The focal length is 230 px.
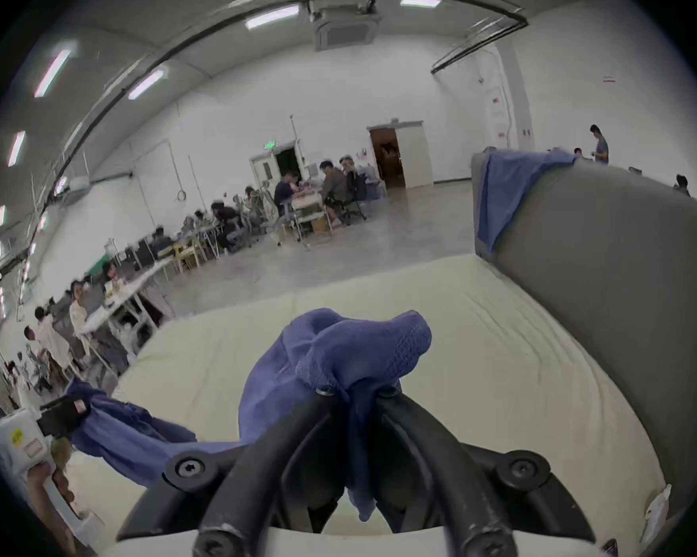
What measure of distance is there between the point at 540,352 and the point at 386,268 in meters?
1.843

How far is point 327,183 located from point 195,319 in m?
3.187

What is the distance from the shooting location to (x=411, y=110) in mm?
5387

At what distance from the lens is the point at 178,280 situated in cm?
398.6

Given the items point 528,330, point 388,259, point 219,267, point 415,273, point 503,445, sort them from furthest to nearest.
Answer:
point 219,267
point 388,259
point 415,273
point 528,330
point 503,445

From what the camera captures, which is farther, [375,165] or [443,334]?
[375,165]

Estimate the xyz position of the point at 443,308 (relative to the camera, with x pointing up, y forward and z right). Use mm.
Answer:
(-106, 751, 338)

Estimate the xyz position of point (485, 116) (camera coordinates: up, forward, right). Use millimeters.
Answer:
(5435, 5301, 4471)

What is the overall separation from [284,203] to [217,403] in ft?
11.041

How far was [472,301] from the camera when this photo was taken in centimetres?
73.8

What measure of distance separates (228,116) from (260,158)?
1835 millimetres

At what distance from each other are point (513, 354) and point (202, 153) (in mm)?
8228

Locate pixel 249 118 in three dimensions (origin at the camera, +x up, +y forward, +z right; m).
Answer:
(4.752, 5.209, -2.969)

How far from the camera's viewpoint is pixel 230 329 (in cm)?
93.7

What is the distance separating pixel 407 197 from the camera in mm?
5235

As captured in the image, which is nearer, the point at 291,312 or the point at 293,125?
the point at 291,312

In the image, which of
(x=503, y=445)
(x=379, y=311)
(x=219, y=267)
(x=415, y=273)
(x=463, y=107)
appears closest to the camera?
(x=503, y=445)

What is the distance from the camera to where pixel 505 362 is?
48.5 centimetres

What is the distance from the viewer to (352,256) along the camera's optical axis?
273.5cm

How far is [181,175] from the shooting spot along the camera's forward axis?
5630 mm

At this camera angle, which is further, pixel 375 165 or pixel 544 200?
pixel 375 165

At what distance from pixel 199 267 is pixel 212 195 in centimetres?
312.9

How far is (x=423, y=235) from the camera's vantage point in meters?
2.864
